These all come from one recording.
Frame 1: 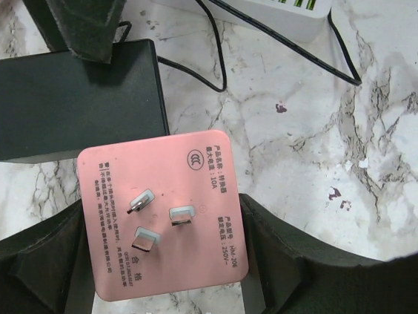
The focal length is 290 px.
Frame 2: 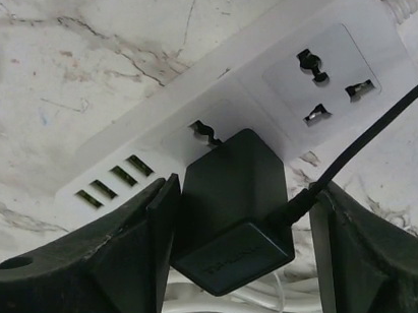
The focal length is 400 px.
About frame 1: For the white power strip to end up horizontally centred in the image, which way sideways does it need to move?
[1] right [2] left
2
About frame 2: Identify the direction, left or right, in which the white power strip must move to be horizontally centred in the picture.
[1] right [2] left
2
